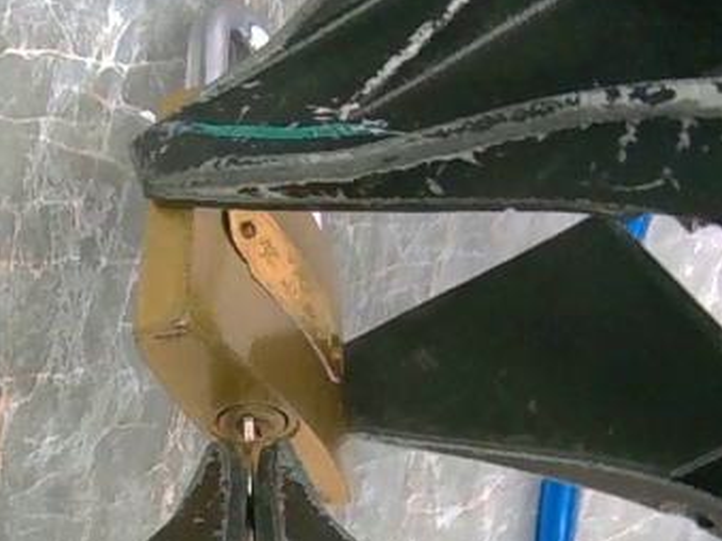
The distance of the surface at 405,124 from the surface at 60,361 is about 103 mm.
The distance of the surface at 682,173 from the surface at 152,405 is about 141 mm.
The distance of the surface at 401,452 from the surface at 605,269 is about 106 mm.
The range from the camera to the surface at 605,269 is 192 mm.
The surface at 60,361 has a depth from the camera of 190 mm.
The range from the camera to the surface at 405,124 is 125 mm.
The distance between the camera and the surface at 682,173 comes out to 101 mm.
